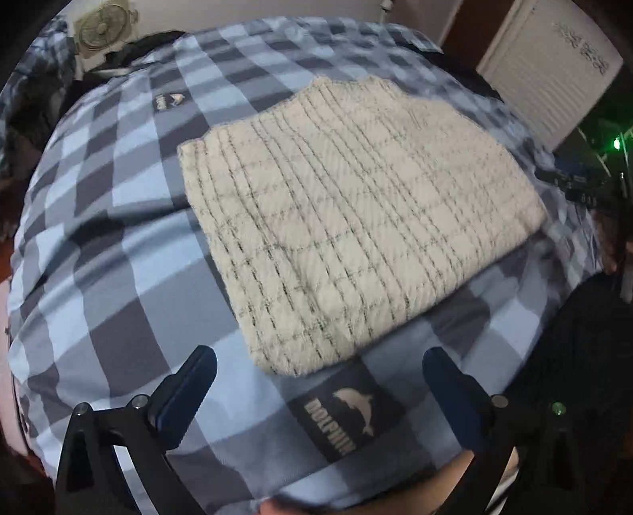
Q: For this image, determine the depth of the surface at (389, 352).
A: About 223 mm
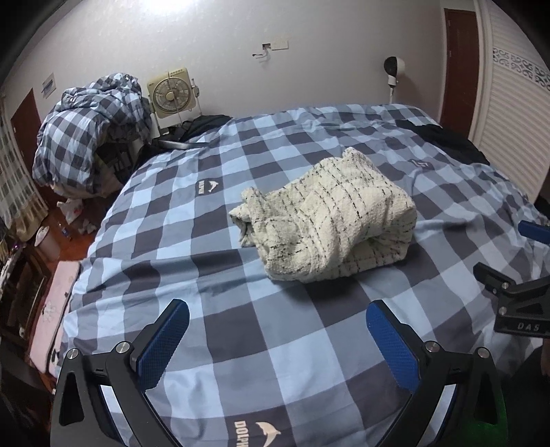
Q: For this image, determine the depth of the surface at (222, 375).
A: About 216 mm
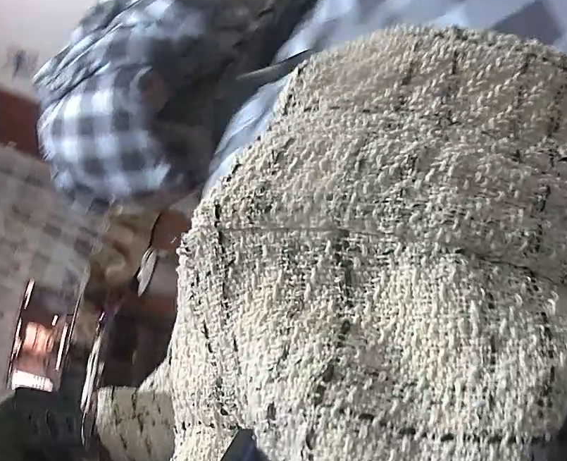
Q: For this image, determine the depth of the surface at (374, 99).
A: About 111 mm
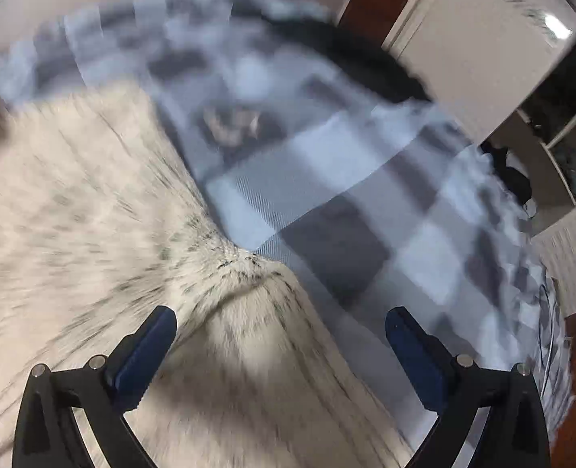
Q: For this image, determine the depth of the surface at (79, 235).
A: About 129 mm
